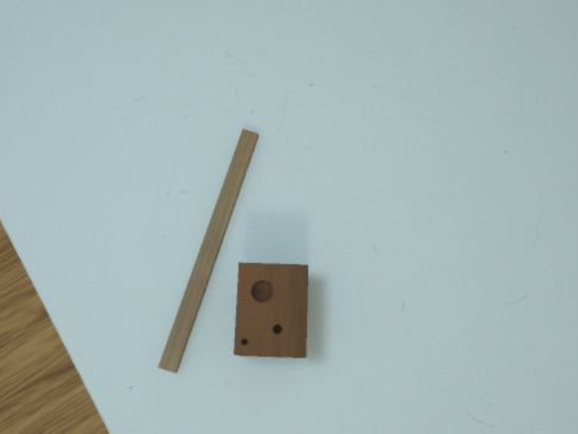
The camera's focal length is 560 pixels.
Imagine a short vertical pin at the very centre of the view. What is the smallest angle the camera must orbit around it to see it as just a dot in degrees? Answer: 15
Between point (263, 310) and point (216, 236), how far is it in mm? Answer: 89
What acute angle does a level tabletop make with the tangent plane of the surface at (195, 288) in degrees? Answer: 1
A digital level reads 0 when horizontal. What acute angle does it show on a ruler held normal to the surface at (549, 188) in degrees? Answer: 90
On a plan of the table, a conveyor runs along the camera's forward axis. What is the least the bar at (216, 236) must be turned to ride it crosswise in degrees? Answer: 73
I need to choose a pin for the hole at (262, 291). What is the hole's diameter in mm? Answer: 16
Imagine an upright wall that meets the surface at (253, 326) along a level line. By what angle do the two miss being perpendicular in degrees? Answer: 0
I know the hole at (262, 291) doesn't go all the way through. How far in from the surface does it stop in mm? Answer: 10
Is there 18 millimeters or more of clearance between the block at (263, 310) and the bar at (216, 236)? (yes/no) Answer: Yes
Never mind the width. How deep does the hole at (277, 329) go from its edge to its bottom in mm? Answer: 13
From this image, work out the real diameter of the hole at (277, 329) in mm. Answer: 7
